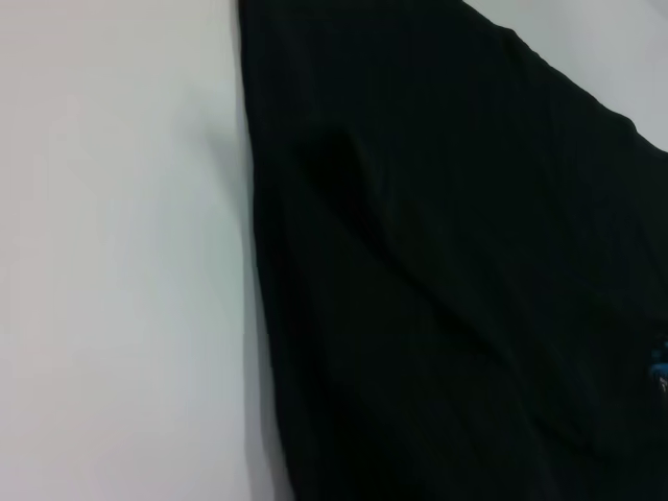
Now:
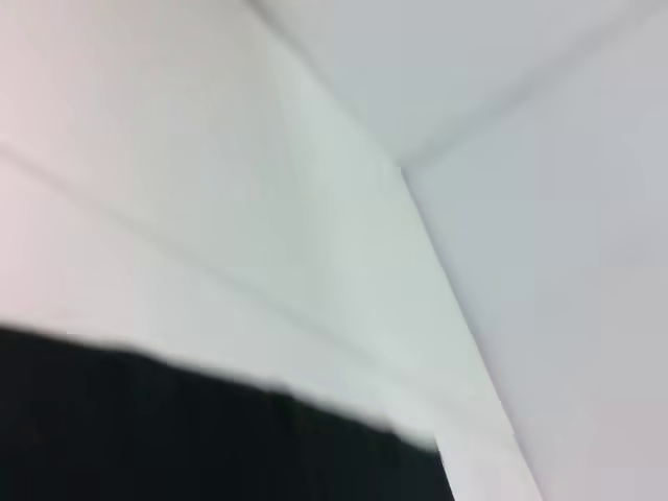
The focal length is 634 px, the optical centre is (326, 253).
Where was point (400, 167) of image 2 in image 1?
out of view
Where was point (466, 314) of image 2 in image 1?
out of view
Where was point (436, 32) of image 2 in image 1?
out of view
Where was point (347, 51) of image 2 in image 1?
out of view
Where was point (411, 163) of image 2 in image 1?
out of view
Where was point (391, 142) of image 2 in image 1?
out of view
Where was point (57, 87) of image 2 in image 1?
out of view
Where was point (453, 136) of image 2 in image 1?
out of view
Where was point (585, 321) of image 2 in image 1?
out of view
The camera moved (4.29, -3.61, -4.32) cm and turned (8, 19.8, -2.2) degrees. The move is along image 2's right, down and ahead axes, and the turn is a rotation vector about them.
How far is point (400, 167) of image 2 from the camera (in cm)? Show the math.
In image 1: out of view, so can't triangulate
Estimated depth ≈ 116.5 cm
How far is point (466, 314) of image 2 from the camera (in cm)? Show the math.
In image 1: out of view, so can't triangulate
Estimated depth ≈ 102.0 cm
